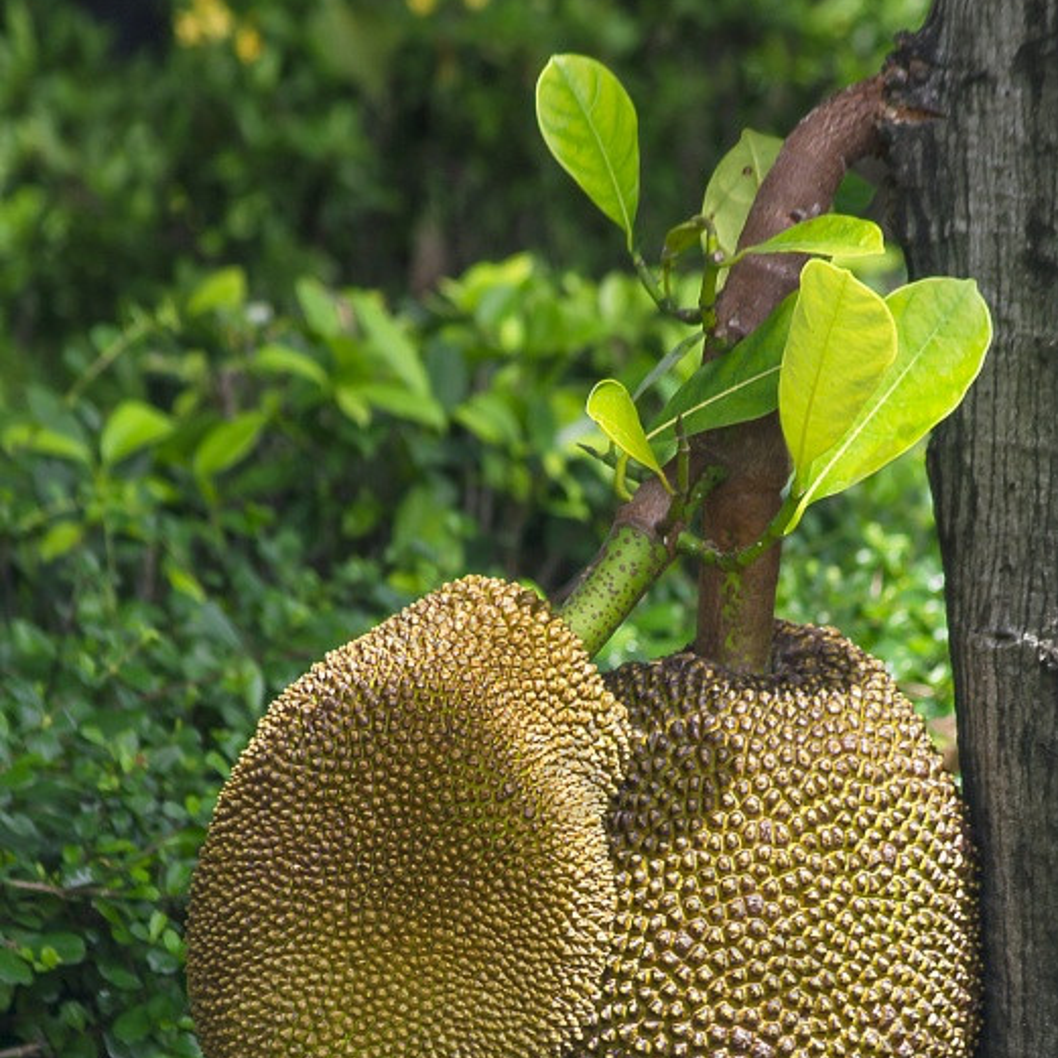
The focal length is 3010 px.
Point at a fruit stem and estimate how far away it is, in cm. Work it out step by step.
Pixel: (760, 441)
Opposite edges: (715, 660), (837, 92)
Span in pixels = sqrt((837 - 715)**2 + (660 - 92)**2) = 581 px
Real span ~ 28.8 cm
Depth = focal length * real span / span in pixels = 3010 * 28.8 / 581 = 149.2 cm
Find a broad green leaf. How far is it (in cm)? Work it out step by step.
Pixel: (906, 384)
Opposite edges: (801, 514), (975, 283)
Span in pixels = sqrt((975 - 801)**2 + (514 - 283)**2) = 289 px
Real span ~ 13.6 cm
Depth = focal length * real span / span in pixels = 3010 * 13.6 / 289 = 141.6 cm
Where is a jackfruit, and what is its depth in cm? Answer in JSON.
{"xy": [742, 1036], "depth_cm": 143.2}
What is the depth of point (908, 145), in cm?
147.6
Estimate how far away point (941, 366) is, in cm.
141.0
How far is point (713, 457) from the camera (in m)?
1.498
